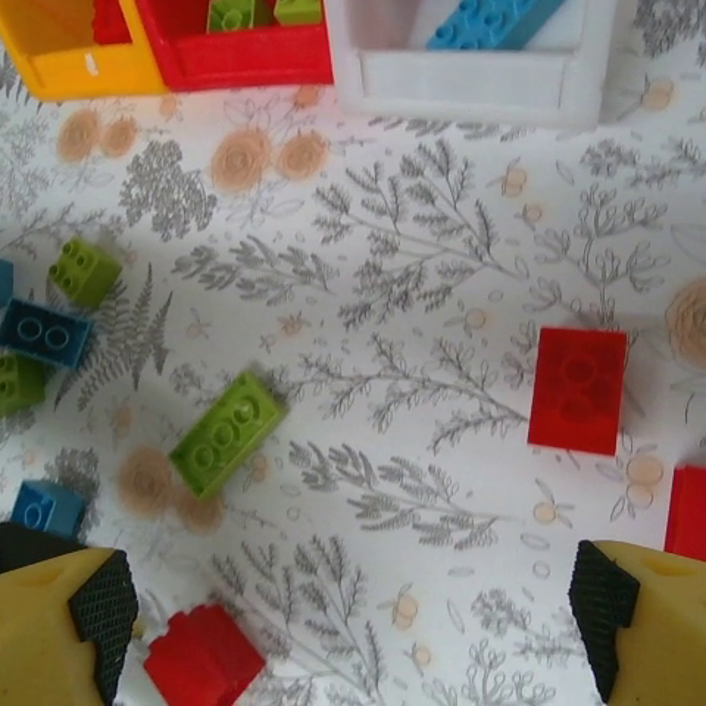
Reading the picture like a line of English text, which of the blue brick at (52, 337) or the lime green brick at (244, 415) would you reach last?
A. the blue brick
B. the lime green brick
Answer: B. the lime green brick
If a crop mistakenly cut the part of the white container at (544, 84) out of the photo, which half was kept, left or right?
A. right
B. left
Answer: B. left
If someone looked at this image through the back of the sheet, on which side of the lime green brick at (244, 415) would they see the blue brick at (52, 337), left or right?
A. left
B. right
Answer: B. right
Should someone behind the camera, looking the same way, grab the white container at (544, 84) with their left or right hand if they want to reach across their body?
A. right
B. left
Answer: B. left
